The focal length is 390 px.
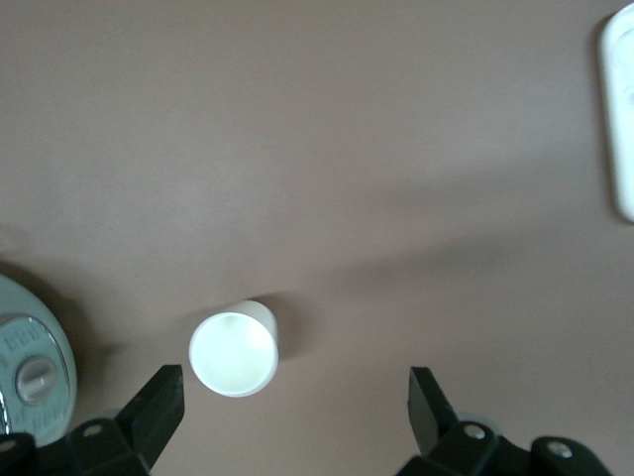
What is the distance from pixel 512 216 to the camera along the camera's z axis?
413 mm

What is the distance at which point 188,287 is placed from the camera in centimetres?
41.9

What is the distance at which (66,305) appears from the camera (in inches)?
16.52

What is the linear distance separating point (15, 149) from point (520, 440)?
2.112 feet

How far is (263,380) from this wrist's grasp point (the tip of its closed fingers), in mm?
194

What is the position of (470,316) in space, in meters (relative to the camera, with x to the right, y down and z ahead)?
(0.166, 0.083, 0.425)

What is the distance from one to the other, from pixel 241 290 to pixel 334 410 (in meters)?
0.173

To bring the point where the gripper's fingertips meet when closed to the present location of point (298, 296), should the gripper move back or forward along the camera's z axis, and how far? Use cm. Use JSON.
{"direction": "forward", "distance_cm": 25.7}

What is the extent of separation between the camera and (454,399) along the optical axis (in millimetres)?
435

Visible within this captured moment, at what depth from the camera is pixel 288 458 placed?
0.442 metres

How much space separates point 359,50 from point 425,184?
0.509 feet

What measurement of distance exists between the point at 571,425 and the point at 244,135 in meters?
0.492

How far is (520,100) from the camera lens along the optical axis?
0.400 m

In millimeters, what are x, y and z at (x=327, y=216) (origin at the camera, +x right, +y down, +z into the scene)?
(8, -27, 411)

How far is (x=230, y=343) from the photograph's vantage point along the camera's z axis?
34.7 cm

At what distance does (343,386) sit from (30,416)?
0.298 meters

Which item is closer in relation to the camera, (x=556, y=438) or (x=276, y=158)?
(x=556, y=438)

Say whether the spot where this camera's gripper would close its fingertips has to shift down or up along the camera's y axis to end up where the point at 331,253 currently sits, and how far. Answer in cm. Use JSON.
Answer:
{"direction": "up", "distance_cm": 5.0}

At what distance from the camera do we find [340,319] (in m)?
0.424

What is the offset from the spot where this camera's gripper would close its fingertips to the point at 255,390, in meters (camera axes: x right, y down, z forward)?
(-0.048, 0.070, 0.179)

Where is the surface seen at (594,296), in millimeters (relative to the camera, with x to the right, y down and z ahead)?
(306, 60, 423)

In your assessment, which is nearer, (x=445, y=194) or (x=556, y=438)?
(x=556, y=438)

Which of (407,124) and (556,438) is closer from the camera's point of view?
(556,438)

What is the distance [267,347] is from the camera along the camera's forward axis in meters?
0.344

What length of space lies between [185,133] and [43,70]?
158 millimetres
